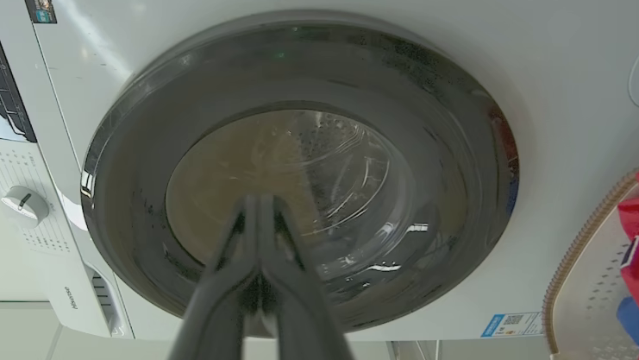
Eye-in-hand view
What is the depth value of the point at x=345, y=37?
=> About 35.8 centimeters.
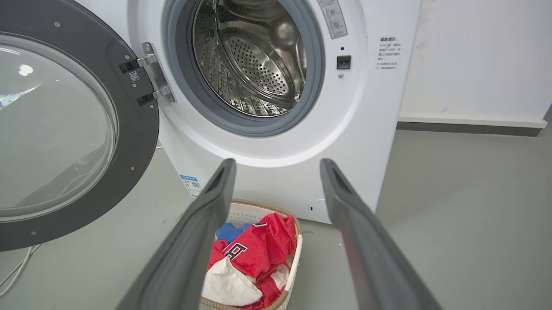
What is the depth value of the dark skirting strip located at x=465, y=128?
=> About 90.1 centimeters.
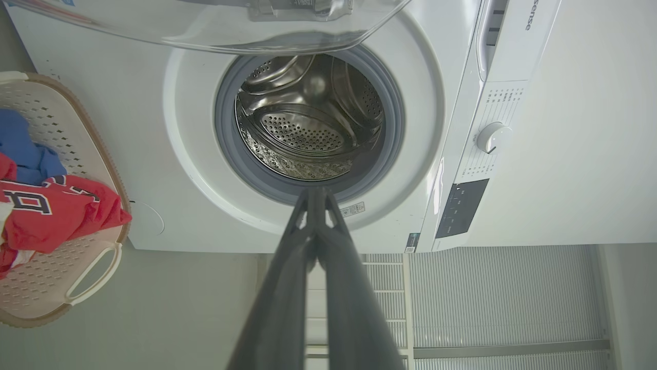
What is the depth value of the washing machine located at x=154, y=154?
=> About 48.3 centimeters.
